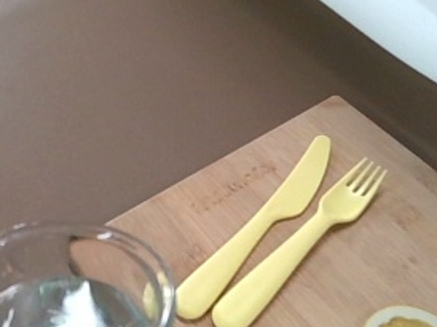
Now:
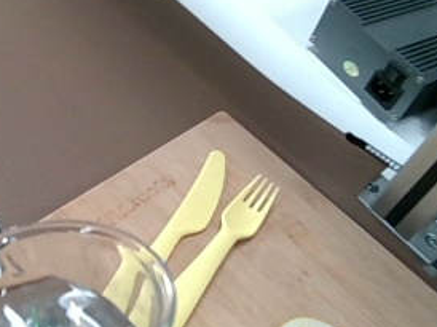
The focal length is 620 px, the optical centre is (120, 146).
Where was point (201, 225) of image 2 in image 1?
[298, 210]
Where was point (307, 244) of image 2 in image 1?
[418, 230]
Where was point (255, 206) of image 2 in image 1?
[360, 190]
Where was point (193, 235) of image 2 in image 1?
[288, 219]
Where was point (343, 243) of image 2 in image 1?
out of view
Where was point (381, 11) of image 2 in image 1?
out of view
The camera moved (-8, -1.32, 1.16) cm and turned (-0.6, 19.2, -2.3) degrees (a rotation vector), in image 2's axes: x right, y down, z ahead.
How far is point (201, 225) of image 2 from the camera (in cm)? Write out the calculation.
Match in image 1: (298, 210)
Lens distortion: small
Corrected for the turn = (298, 210) rotated by (0.6, -19.2, 2.3) degrees = (83, 204)
Disparity in x = 83 − 201 = -118 px
Pixels from centre = 83 − 120 = -37 px
Depth = (focal length × move right − pixels from centre × move ahead) ÷ disparity = (620 × (-8) − (-37) × 1.16) ÷ (-118) = (-4960 − (-42.92)) ÷ (-118) = -4917.08 ÷ (-118) = 41.7 cm
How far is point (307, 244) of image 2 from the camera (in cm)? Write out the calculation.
Match in image 1: (418, 230)
Lens distortion: small
Corrected for the turn = (418, 230) rotated by (0.6, -19.2, 2.3) degrees = (187, 223)
Disparity in x = 187 − 307 = -120 px
Pixels from centre = 187 − 120 = 67 px
Depth = (focal length × move right − pixels from centre × move ahead) ÷ disparity = (620 × (-8) − 67 × 1.16) ÷ (-120) = (-4960 − 77.72) ÷ (-120) = -5037.72 ÷ (-120) = 42.0 cm
